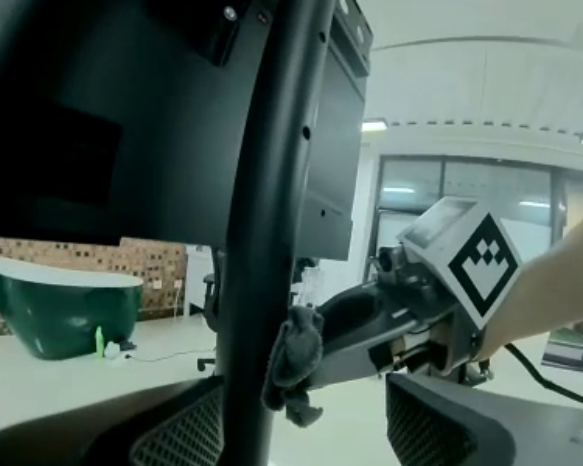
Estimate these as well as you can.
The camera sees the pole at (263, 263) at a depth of 0.144 metres.
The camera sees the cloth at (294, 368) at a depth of 0.115 metres.
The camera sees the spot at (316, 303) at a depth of 3.612 metres.
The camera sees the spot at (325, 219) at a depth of 0.412 metres.
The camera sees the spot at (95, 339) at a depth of 1.348 metres.
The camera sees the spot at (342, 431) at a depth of 1.043 metres.
